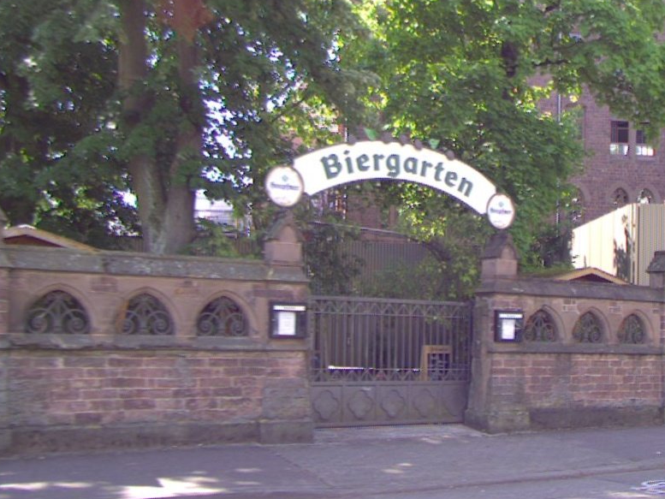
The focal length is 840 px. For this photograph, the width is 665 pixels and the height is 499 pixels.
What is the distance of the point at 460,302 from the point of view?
1355 cm

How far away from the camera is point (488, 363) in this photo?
486 inches

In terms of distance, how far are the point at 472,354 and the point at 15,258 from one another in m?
6.38

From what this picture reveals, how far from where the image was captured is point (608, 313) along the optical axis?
13508 millimetres

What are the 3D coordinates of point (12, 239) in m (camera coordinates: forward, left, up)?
(11.60, 4.14, 0.10)

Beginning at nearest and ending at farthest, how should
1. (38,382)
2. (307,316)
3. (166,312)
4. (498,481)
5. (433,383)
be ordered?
1. (498,481)
2. (38,382)
3. (166,312)
4. (307,316)
5. (433,383)

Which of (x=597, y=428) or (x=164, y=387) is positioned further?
(x=597, y=428)

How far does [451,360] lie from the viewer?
13.4 m

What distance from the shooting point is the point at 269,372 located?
10.9 metres

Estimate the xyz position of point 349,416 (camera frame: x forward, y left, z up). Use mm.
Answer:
(12072, -259, -2315)

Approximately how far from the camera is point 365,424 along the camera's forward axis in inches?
471

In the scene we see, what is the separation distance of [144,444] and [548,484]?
4.77 metres

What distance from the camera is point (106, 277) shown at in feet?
33.9

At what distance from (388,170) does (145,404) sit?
14.9 ft

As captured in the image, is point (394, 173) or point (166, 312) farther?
point (394, 173)

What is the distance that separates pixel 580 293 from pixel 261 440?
5.84 metres

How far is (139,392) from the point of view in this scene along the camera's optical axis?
33.8 feet

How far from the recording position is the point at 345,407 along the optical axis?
1205 cm

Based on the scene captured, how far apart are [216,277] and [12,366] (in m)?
2.53

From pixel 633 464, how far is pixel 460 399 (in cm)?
347

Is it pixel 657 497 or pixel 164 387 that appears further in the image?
pixel 164 387

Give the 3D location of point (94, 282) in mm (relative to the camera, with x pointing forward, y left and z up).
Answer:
(10231, 2754, -395)

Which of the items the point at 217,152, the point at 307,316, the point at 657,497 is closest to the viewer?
the point at 657,497
